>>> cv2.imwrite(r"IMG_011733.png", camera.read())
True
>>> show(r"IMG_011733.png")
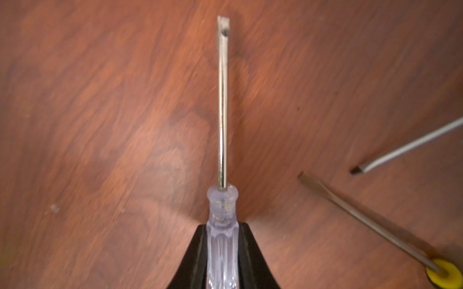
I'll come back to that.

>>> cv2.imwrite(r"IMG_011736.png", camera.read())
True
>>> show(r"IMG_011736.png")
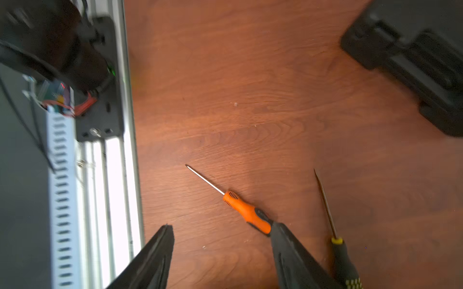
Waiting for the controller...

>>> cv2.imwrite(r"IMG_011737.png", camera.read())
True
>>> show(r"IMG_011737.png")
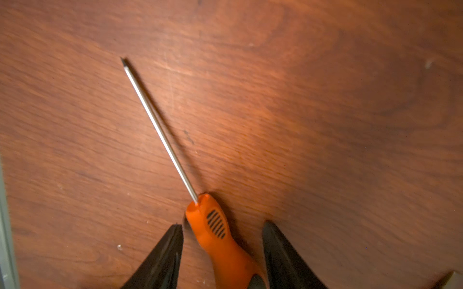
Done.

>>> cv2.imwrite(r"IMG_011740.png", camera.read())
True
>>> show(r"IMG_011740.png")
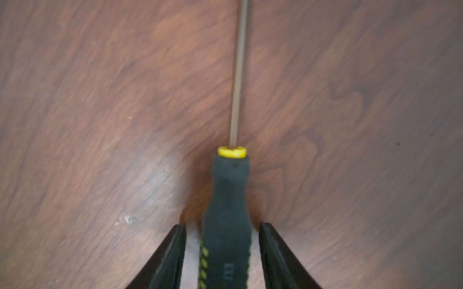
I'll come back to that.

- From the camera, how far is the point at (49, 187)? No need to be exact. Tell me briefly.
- The distance between the lens and the point at (49, 187) is 9 cm.
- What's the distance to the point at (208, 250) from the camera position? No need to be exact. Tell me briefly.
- The point at (208, 250) has a depth from the camera of 8 cm.
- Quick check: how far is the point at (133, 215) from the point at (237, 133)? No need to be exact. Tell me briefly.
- The point at (133, 215) and the point at (237, 133) are 8 cm apart.
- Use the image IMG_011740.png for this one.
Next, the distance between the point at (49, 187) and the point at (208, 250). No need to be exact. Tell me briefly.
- The real-world distance between the point at (49, 187) and the point at (208, 250) is approximately 9 cm.
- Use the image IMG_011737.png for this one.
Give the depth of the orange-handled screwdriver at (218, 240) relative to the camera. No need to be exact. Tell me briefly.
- The camera is separated from the orange-handled screwdriver at (218, 240) by 8 cm.
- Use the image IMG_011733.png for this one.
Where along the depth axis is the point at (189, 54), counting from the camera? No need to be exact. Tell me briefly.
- The distance from the camera to the point at (189, 54) is 8 cm.
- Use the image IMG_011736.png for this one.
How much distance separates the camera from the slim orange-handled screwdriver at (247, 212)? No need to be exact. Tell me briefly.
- The depth of the slim orange-handled screwdriver at (247, 212) is 23 cm.
